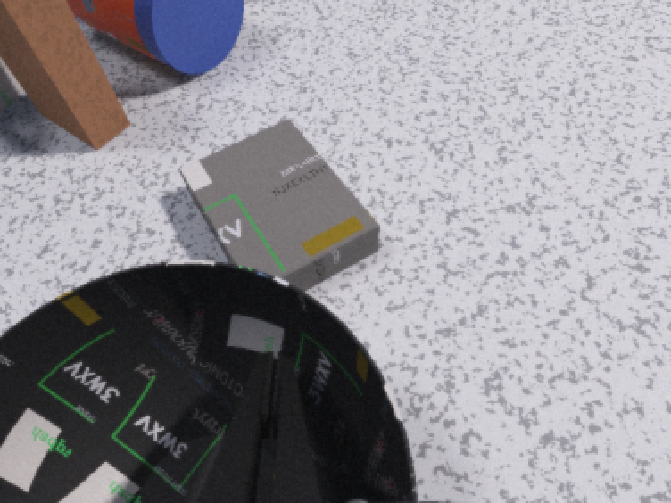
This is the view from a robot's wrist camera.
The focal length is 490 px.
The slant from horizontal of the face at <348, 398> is 66°.
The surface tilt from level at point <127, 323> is 75°.
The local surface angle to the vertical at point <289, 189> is 90°.
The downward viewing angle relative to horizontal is 56°.
